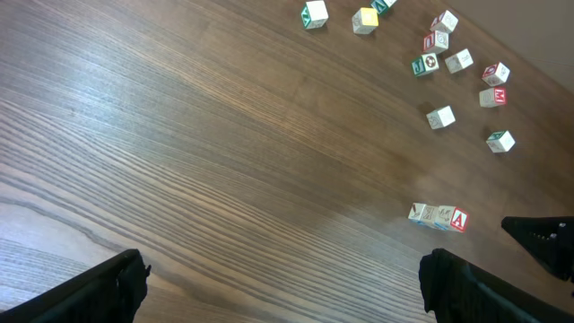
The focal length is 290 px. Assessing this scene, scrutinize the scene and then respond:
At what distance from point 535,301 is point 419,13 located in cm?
61.4

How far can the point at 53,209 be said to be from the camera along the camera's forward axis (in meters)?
0.36

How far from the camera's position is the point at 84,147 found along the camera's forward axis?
37.6 cm

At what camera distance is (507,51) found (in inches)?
23.98

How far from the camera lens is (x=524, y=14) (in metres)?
0.54

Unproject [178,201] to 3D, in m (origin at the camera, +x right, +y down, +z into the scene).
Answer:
(-0.152, 0.054, 0.403)

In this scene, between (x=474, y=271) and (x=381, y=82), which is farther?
(x=381, y=82)

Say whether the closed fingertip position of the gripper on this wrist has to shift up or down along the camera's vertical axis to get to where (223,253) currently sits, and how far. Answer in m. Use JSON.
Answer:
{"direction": "down", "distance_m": 0.096}

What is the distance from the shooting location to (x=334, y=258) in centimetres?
46.1

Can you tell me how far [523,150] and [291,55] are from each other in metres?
0.52

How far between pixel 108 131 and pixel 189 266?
0.21 meters

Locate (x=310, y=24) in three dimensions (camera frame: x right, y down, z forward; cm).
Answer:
(3.8, -22.2, 46.8)

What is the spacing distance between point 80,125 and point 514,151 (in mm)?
767

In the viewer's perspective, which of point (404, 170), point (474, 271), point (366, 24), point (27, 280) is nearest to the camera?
point (474, 271)

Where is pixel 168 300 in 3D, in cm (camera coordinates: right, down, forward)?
(-16.1, 18.6, 39.0)

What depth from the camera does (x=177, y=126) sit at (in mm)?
410

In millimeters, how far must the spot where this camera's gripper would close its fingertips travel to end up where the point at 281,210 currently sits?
350

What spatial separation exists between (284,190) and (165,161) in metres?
0.18

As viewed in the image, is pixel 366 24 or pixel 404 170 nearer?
pixel 366 24

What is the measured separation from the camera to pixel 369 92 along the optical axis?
1.652ft

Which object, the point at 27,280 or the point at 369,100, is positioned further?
the point at 369,100

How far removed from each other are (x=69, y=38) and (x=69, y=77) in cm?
5.3

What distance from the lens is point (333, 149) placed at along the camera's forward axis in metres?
0.47

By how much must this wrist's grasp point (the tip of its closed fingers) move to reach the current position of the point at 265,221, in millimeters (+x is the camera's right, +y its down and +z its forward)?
(-31, 54, 340)

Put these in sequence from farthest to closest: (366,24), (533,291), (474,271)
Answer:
1. (533,291)
2. (366,24)
3. (474,271)

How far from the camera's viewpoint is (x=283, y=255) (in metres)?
0.44

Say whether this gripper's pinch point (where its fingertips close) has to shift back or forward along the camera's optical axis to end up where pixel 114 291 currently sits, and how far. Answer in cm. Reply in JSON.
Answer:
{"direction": "back", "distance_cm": 1.7}
